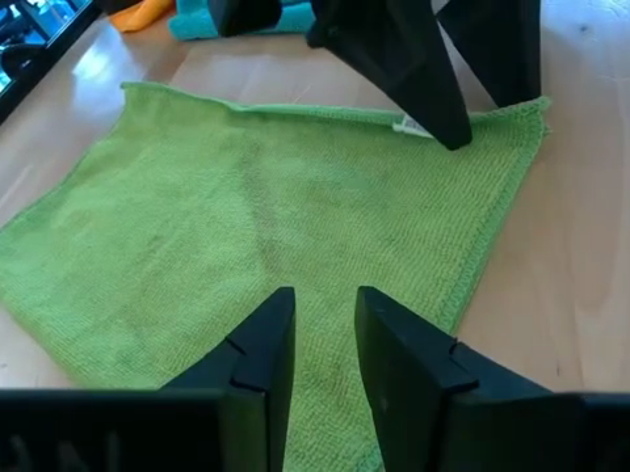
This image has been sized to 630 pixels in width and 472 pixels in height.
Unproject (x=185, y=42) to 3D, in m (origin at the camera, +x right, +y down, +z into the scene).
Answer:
(-0.133, -0.198, 0.426)

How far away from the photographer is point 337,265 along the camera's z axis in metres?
0.18

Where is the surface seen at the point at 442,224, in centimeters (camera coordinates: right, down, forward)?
(5.2, -0.5, 17.7)

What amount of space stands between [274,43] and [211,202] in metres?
0.17

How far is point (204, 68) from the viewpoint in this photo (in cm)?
36.8

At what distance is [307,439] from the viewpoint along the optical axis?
0.14 metres

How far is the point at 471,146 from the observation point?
19.7 centimetres

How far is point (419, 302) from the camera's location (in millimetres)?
159

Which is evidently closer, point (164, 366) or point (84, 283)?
point (164, 366)

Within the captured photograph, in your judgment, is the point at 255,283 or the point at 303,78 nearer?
the point at 255,283

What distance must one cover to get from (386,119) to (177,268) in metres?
0.13

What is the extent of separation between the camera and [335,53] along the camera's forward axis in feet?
0.63

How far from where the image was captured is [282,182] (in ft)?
0.76

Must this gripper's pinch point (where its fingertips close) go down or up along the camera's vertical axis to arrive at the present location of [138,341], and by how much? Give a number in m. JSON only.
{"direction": "down", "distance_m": 0.031}

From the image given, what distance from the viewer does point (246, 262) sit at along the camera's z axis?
0.20 metres

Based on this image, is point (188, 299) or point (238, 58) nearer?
point (188, 299)

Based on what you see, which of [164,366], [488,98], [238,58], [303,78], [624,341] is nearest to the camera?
[624,341]

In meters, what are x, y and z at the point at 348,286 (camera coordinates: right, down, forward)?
(0.013, 0.021, 0.175)

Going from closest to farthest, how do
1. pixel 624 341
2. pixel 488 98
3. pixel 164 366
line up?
pixel 624 341
pixel 164 366
pixel 488 98

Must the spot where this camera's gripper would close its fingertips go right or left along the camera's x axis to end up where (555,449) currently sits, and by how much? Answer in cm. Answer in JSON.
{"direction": "right", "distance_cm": 1.9}

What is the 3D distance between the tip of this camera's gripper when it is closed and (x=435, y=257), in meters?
0.07

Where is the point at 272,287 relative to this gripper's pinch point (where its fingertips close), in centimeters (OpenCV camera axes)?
(-2.1, 0.3, 7.9)

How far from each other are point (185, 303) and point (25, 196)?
0.25 m

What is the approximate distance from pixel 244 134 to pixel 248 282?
12.1 cm

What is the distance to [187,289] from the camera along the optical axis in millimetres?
208

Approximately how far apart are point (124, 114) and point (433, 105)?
288 mm

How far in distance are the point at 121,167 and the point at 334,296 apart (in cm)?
22.1
